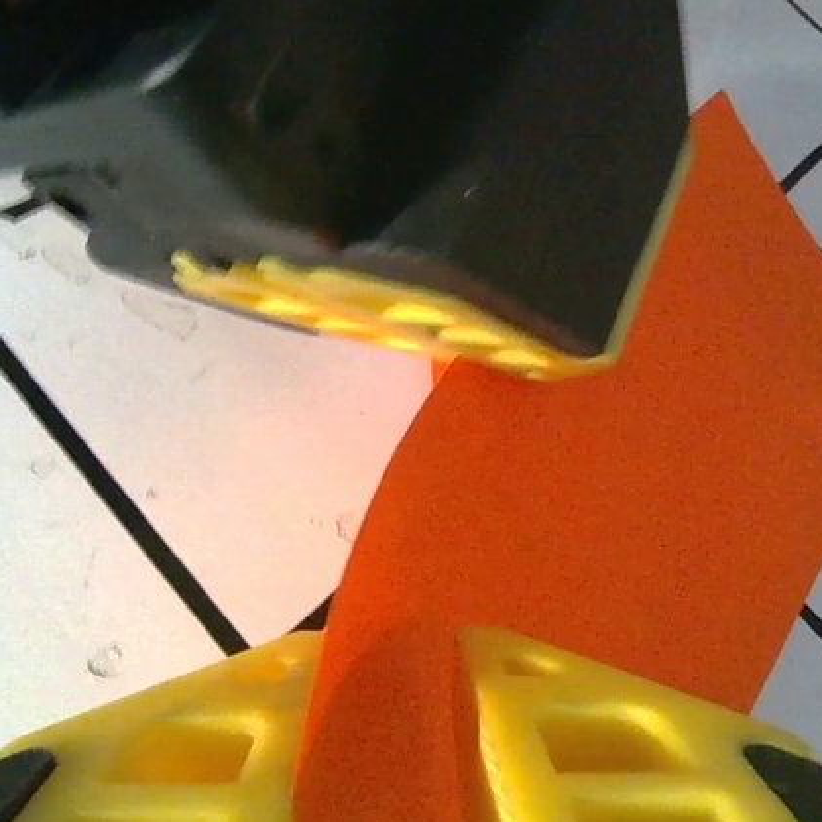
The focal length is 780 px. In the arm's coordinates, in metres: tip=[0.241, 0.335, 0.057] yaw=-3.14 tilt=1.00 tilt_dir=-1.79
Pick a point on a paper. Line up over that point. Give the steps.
Paper: pixel (671, 494)
Spot straight below the gripper: (305, 712)
Offset right in the picture ≈ 0.074 m
Offset up in the picture ≈ 0.042 m
Picture right, in the arm's axes = (cos(yaw), sin(yaw)) = (cos(-3.14), sin(-3.14)) = (-1.000, -0.002)
Picture up, in the arm's axes = (-sin(yaw), cos(yaw)) = (0.002, -1.000)
Move = offset right × picture right + offset up × picture up = 0.074 × (-1.000, -0.002) + 0.042 × (0.002, -1.000) = (-0.074, -0.042) m
Target = tip + move = (0.241, 0.335) + (-0.074, -0.042) = (0.167, 0.293) m
Length of the move = √((-0.074)² + (-0.042)²) = 0.085 m
Lined up before the move (within 0.02 m)? 0.085 ≥ 0.02, so no
